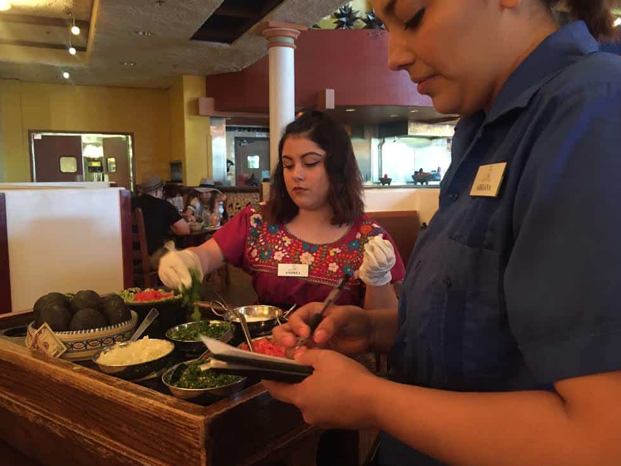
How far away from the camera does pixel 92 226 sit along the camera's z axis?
2127 millimetres

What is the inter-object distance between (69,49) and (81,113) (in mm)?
2111

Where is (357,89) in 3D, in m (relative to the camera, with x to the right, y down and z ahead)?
(0.77, -2.33, 7.75)

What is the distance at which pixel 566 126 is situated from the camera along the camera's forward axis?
1.48ft

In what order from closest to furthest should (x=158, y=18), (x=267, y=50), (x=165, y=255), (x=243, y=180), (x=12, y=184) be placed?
(x=165, y=255), (x=12, y=184), (x=158, y=18), (x=267, y=50), (x=243, y=180)

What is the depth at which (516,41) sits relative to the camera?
1.89 ft

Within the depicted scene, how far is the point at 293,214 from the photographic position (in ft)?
6.79

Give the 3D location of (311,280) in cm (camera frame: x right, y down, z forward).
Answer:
(0, 19, 188)

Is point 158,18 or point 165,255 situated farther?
point 158,18

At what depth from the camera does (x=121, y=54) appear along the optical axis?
656 cm

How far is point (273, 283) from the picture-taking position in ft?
6.34

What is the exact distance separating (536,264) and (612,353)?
0.31 feet

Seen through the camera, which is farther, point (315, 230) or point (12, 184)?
point (12, 184)

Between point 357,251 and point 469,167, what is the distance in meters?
1.27

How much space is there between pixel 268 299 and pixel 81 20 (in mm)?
6066

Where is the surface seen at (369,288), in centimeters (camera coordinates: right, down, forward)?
(21, 20, 172)

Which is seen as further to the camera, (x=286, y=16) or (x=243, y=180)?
(x=243, y=180)

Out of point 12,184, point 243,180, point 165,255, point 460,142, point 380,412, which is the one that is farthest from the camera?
point 243,180

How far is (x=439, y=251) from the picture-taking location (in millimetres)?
627

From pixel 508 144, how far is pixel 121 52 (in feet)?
22.7

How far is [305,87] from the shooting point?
7691 mm

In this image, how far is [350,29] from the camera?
7.74m

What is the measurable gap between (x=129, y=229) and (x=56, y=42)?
19.7 feet
